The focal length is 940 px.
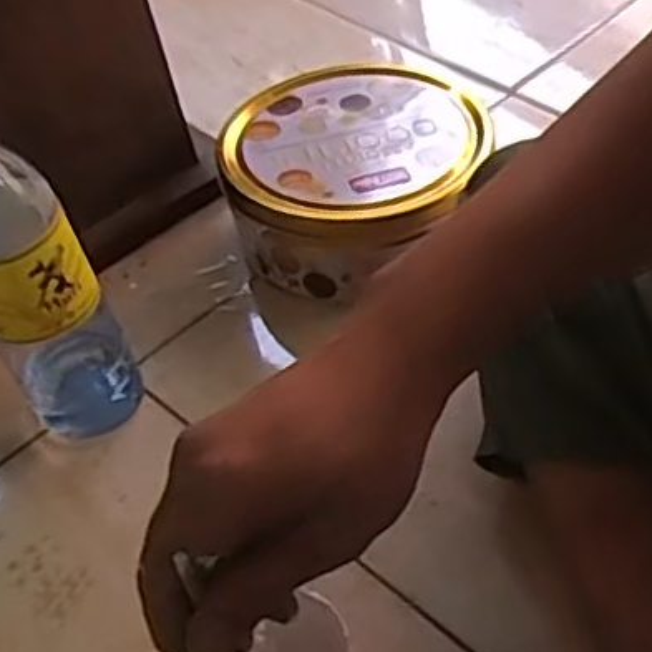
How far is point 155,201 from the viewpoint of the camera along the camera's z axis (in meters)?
0.729

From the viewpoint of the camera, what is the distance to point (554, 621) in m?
0.462

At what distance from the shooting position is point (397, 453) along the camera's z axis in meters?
0.304

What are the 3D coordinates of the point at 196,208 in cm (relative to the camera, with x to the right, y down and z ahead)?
(-9.4, -8.6, 73.7)

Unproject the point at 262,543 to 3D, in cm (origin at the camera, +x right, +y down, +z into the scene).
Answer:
(-2.0, 7.0, 30.0)

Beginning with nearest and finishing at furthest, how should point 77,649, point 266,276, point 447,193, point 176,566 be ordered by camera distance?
point 176,566
point 77,649
point 447,193
point 266,276

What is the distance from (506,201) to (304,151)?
346 mm

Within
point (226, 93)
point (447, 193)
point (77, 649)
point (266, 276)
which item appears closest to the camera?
point (77, 649)

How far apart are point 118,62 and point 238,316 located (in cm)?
19.9

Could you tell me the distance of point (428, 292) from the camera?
0.315 m

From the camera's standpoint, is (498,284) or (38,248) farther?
(38,248)

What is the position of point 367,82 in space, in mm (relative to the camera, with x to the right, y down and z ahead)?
(32, -176, 708)

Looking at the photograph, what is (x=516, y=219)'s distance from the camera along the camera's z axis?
0.322 metres

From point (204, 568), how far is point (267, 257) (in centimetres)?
38.0

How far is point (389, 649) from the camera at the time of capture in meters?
0.465

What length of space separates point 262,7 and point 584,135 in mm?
669

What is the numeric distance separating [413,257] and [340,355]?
0.045 m

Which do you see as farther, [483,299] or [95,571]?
[95,571]

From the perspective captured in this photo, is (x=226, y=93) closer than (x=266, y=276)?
No

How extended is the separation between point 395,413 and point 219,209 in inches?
18.01

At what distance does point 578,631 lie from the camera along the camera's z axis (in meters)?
0.457

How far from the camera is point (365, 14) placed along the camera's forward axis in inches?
35.90

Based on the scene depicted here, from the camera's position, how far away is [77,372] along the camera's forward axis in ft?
2.008
